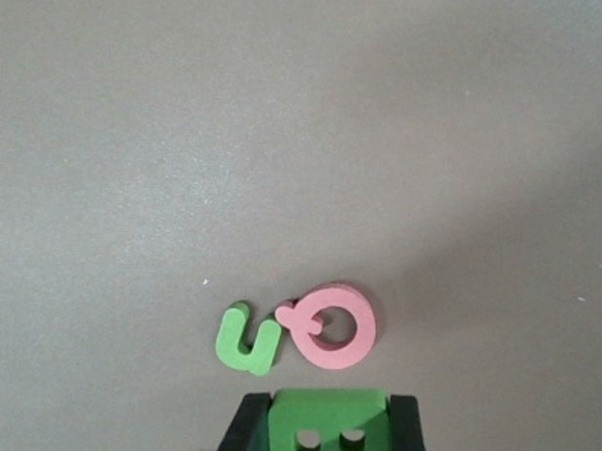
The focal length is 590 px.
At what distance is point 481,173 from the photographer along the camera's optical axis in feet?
0.702

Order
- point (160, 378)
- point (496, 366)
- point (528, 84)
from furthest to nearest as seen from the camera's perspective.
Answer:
1. point (160, 378)
2. point (496, 366)
3. point (528, 84)

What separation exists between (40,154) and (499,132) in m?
0.175

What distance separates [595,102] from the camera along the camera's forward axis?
203 mm

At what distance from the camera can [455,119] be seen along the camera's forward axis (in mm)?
212

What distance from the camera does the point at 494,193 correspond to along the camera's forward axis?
21.4 centimetres

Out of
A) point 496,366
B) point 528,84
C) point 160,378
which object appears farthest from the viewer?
point 160,378

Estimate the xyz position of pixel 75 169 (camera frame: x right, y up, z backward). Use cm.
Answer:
(-8.6, 2.2, -23.8)

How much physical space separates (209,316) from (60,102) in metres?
0.100

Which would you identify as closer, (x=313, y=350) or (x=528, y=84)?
(x=528, y=84)

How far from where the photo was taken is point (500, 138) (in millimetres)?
211

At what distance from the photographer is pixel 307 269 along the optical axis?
0.757 feet

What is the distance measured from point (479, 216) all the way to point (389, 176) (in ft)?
0.121

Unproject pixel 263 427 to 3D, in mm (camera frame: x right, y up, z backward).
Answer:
(-9, -51, -150)

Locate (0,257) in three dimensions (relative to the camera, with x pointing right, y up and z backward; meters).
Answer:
(-0.119, -0.013, -0.249)

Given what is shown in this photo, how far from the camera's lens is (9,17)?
0.231 metres

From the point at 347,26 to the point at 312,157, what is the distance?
4.9 cm

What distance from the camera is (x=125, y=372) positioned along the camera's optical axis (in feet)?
0.821

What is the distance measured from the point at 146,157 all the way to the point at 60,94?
1.57 inches

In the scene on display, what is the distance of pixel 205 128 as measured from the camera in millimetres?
227

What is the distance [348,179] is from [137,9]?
99 millimetres

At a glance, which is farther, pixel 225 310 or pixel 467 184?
pixel 225 310

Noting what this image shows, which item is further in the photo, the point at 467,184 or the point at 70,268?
the point at 70,268
